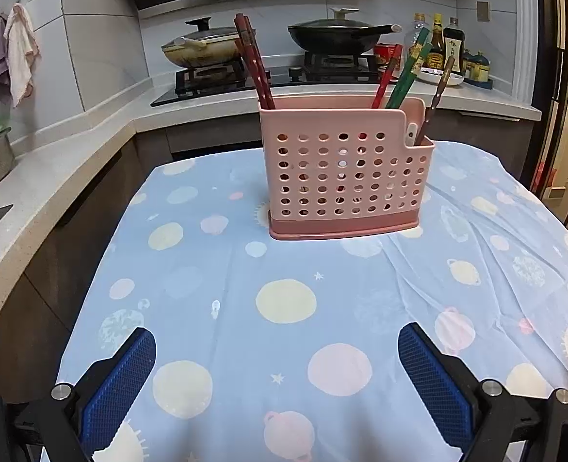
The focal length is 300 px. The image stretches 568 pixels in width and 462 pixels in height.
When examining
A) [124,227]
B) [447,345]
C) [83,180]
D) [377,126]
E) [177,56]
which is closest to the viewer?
[447,345]

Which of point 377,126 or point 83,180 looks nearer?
point 377,126

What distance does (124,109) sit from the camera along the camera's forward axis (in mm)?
791

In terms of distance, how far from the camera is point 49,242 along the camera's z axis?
359 mm

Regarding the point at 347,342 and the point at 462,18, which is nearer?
the point at 347,342

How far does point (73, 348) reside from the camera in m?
0.222

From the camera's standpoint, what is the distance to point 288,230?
333mm

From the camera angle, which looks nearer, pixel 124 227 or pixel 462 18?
pixel 124 227

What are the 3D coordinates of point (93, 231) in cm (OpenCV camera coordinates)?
(-36.6, -0.1, 49.1)

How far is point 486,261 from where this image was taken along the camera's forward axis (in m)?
0.285

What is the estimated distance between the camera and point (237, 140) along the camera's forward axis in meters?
0.750

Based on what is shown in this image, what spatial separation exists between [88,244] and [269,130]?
16.62 inches

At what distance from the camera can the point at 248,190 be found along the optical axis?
421 mm

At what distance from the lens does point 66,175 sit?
0.416m

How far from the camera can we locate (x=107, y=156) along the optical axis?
21.47 inches

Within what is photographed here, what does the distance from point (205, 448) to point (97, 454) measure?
0.091 metres

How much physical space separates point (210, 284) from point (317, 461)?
19.0cm

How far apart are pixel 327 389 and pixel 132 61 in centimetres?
122.6

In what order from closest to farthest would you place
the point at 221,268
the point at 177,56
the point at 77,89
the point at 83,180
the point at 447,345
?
the point at 447,345
the point at 221,268
the point at 83,180
the point at 77,89
the point at 177,56

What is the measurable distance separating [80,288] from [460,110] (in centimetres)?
103.4

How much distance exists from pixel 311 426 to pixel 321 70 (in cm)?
97.7

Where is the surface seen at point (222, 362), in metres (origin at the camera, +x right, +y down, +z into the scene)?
(-0.049, 0.104, 0.218)

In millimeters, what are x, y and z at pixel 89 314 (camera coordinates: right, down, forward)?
(-203, 86, 255)
